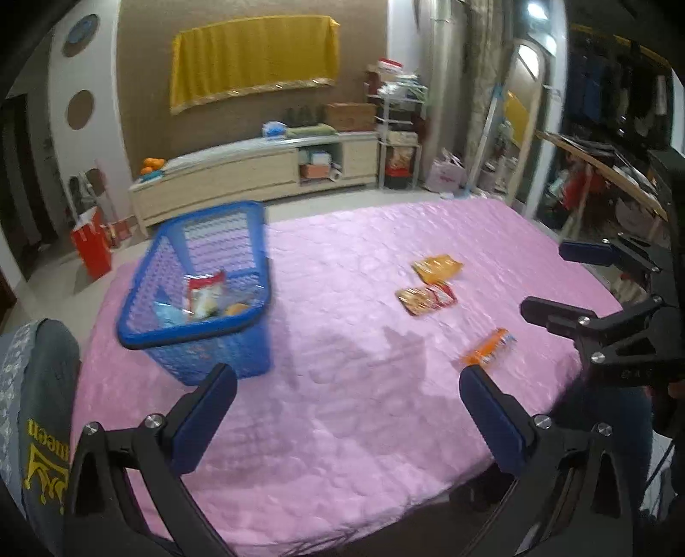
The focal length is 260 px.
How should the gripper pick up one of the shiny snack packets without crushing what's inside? Pinch it gently by an edge
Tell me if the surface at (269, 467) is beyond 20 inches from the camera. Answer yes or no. No
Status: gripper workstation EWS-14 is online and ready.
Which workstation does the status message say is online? EWS-14
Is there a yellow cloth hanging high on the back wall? Yes, there is
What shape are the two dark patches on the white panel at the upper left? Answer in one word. Round
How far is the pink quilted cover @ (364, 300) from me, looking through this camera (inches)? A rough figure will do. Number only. 16
